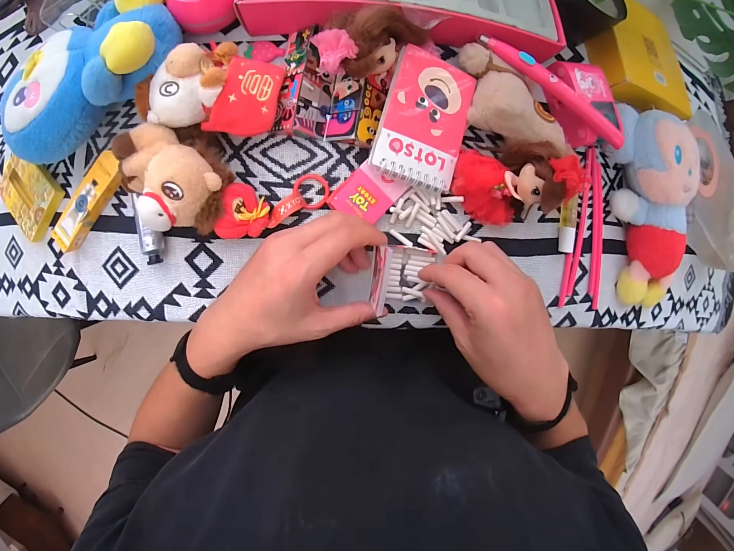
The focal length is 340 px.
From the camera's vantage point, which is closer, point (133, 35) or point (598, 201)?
point (133, 35)

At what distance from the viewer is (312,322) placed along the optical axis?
26.8 centimetres

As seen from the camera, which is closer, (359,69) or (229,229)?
(359,69)

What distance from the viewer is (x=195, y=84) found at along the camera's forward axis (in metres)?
0.223

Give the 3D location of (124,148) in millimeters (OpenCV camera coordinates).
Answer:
(-192, -104, 212)

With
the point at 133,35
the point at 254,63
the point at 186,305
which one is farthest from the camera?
the point at 186,305

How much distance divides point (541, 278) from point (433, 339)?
5.56 inches

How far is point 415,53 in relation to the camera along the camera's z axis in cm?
25.7

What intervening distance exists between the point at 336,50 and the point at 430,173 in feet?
0.447

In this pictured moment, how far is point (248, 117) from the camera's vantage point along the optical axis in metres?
0.254

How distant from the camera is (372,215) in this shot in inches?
12.15

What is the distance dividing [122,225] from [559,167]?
0.421 metres

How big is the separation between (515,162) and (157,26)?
0.352 meters

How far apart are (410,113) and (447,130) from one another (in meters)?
0.040

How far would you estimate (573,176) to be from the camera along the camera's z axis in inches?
9.60

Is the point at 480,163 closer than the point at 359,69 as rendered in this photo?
No

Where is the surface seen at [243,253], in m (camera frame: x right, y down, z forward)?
(-0.117, -0.021, 0.311)

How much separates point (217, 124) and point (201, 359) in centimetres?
20.9

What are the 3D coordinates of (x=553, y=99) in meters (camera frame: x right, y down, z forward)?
(0.215, -0.193, 0.307)

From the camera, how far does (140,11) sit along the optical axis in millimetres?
190

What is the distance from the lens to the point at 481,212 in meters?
0.312

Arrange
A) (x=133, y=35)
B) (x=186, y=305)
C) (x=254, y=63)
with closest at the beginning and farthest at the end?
1. (x=133, y=35)
2. (x=254, y=63)
3. (x=186, y=305)

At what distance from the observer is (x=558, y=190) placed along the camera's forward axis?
0.262 meters
